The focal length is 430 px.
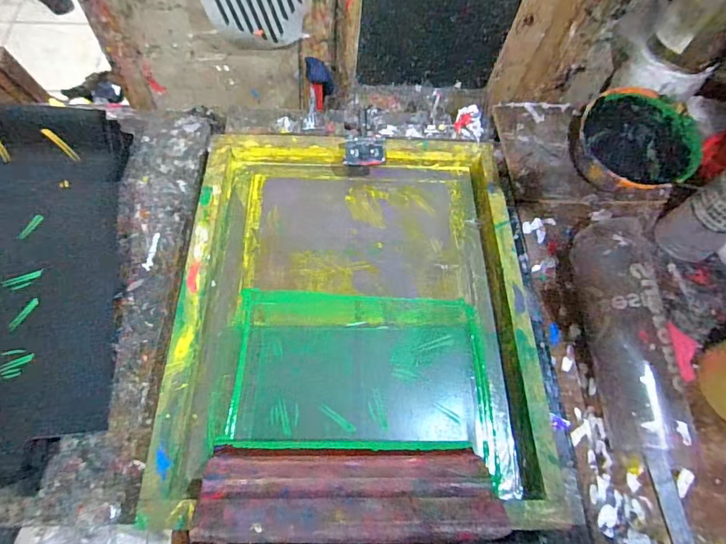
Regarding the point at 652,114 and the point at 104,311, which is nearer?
the point at 104,311

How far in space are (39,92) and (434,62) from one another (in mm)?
985

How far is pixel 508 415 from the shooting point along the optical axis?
54.1 centimetres

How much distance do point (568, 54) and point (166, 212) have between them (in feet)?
2.46

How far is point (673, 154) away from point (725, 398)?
370 mm

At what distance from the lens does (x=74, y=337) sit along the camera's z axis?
0.55 m

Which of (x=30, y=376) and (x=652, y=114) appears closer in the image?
(x=30, y=376)

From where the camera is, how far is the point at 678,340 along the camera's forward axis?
0.63 m

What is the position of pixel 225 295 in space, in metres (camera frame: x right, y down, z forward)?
(-0.194, 0.033, 0.592)

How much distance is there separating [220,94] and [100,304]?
0.46m

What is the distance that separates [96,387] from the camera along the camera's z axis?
52.7 centimetres

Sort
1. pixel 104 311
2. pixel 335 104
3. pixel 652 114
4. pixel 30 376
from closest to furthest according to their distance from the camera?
pixel 30 376 → pixel 104 311 → pixel 652 114 → pixel 335 104

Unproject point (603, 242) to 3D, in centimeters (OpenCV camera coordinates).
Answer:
(32.9, -4.0, 61.8)

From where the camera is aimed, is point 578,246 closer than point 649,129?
Yes

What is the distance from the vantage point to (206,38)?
0.72 meters

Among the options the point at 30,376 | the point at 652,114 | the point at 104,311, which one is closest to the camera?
the point at 30,376

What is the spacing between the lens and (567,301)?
649 millimetres

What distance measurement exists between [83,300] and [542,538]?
2.167 ft

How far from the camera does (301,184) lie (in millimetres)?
704

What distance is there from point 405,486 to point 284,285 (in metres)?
0.30

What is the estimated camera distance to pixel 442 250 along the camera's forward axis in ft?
2.17

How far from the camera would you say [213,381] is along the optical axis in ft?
1.73

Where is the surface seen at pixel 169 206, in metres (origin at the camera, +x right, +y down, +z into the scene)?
(-0.310, -0.105, 0.669)
